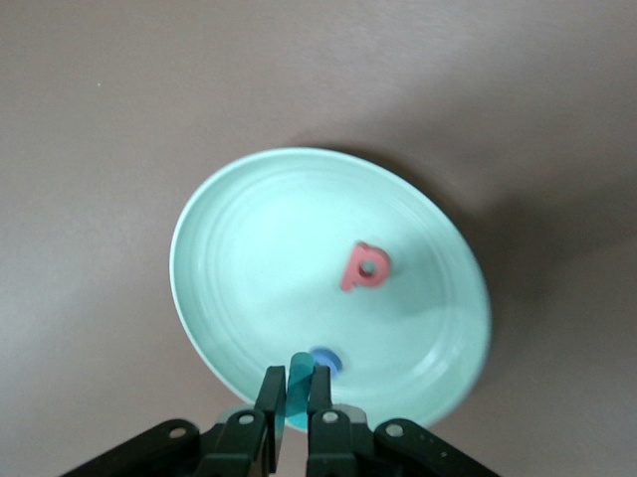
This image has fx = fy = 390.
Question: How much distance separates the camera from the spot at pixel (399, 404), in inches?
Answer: Somewhere near 9.7in.

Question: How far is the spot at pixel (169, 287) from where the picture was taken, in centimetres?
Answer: Roughly 29.1cm.

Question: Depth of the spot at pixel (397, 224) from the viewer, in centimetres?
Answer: It's 20.8cm away.

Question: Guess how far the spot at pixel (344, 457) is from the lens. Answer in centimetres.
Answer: Somewhere near 9.2cm.

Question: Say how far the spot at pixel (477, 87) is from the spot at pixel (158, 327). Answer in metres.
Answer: My estimate is 0.282m.

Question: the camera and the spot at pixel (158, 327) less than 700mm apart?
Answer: Yep

